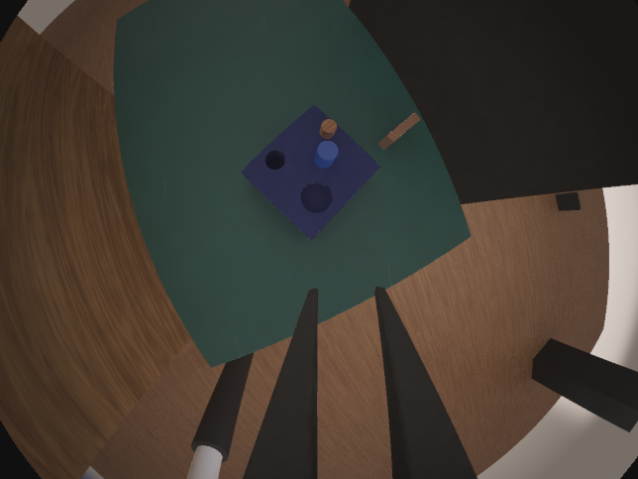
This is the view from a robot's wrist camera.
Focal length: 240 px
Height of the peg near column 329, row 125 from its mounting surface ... 2.2 centimetres
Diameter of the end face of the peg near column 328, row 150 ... 2.5 centimetres
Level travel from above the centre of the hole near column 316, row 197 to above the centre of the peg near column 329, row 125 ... 9.4 centimetres
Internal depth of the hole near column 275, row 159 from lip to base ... 3.7 centimetres
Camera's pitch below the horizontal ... 83 degrees
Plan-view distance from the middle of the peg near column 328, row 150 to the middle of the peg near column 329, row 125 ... 4.1 centimetres
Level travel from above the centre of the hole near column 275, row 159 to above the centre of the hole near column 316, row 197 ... 7.5 centimetres
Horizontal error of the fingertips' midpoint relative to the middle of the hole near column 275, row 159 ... 14.1 centimetres
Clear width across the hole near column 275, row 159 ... 2.7 centimetres
